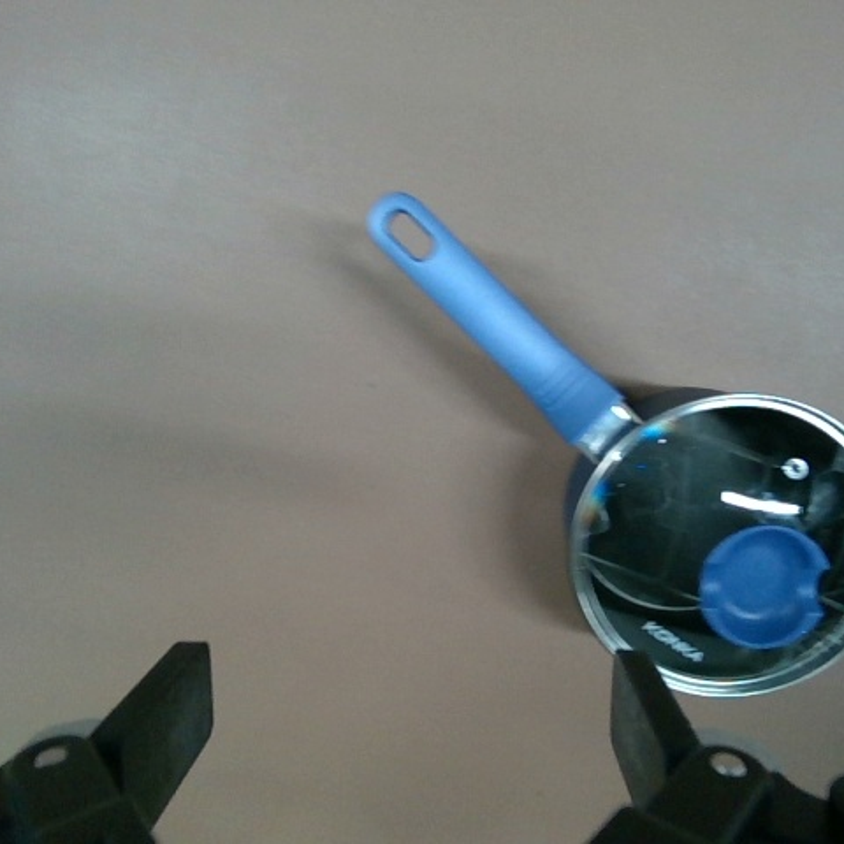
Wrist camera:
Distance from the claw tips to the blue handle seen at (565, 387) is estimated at eight inches.
